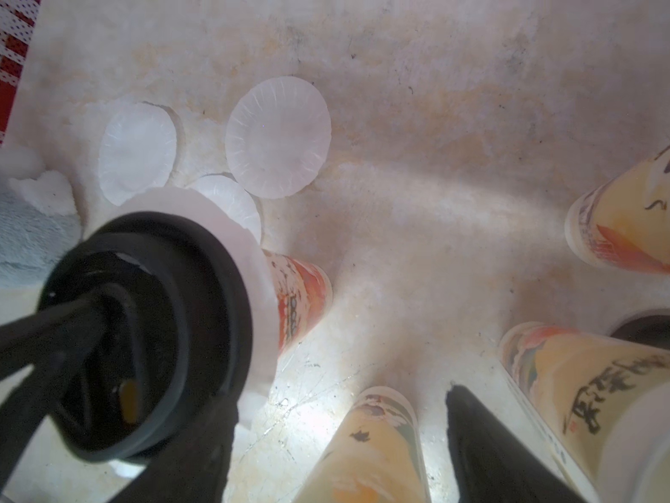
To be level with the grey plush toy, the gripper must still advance 0.21 m.
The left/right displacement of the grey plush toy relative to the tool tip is 0.33 m left.
